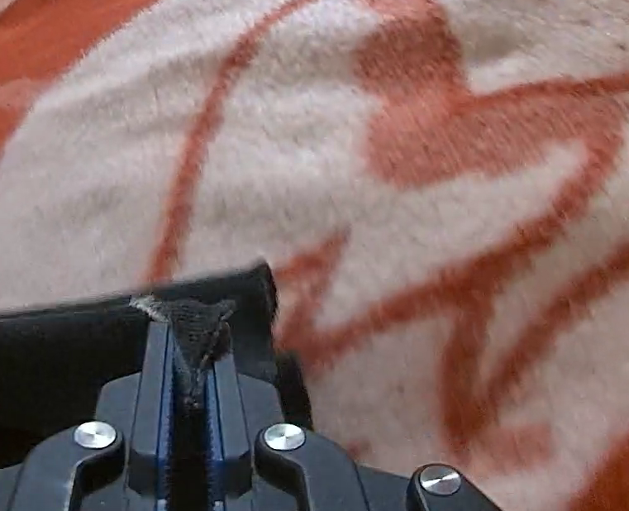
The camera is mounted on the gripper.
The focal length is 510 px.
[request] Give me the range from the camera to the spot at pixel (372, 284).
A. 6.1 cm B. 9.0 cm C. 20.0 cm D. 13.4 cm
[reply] C. 20.0 cm
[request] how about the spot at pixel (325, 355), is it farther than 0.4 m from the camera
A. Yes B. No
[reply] B. No
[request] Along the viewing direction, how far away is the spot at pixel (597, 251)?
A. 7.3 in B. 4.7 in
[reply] A. 7.3 in
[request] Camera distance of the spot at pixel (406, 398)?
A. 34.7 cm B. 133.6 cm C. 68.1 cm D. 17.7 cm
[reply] D. 17.7 cm
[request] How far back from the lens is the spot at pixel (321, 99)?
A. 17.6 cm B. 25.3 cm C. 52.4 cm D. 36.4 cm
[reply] B. 25.3 cm
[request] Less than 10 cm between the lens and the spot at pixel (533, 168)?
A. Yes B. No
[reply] B. No
